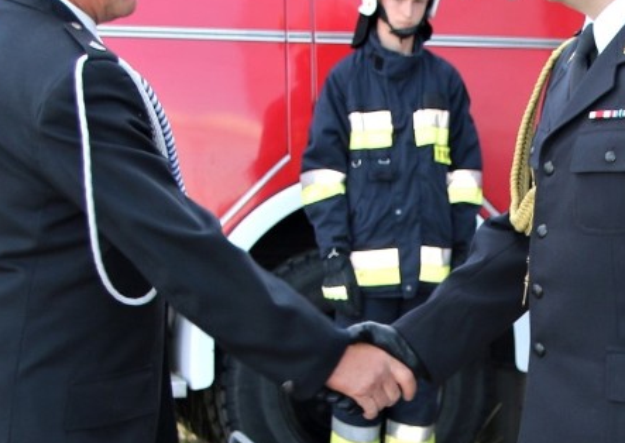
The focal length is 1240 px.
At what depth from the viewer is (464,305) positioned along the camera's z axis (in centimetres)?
259

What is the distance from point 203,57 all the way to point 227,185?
46 centimetres

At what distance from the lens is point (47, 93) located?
204 centimetres

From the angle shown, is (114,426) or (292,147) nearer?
(114,426)

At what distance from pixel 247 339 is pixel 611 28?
848 mm

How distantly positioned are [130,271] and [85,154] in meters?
0.26

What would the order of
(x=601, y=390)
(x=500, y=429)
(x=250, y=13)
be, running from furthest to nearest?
(x=500, y=429)
(x=250, y=13)
(x=601, y=390)

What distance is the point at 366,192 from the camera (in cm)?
440

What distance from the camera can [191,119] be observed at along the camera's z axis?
4.33m

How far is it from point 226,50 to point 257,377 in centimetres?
121

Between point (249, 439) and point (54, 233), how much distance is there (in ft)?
8.25

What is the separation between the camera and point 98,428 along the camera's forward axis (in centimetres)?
213

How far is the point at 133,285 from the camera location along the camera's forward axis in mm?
2187

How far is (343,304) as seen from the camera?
4383 millimetres

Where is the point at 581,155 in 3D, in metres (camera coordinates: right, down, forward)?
(0.45, -0.11, 2.07)

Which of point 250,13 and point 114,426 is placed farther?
point 250,13

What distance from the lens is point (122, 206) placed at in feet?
6.79

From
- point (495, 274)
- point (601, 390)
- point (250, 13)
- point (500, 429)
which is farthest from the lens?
point (500, 429)

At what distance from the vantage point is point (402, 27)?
4.32 m

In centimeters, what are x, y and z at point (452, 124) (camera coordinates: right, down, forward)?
(50, -35, 446)

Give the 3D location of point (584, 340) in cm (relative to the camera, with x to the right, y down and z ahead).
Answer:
(45, 20, 208)

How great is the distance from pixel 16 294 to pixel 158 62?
231 cm
